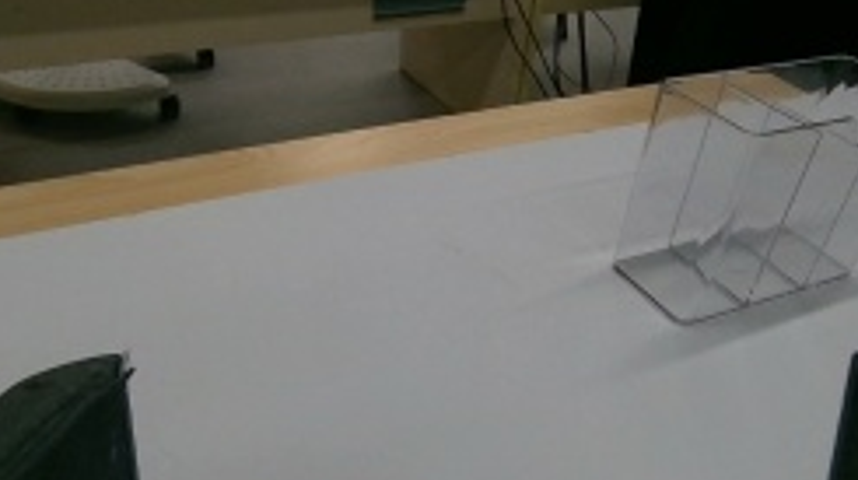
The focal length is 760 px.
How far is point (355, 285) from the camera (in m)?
0.382
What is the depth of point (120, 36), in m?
1.323
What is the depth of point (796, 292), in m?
0.398
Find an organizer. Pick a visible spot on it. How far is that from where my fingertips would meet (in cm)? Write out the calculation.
Where the fingertips would meet: pixel (467, 389), depth ~ 11.4 cm
Organizer: pixel (775, 155), depth ~ 31.6 cm
Forward = object depth - fingertip depth = 31.6 - 11.4 = 20.2 cm
Right of the fingertips ~ 14.6 cm
Down from the fingertips ~ -8.4 cm
Straight-line distance = sqrt(forward**2 + right**2 + down**2) = sqrt(20.2**2 + 14.6**2 + (-8.4)**2) = 26.3 cm
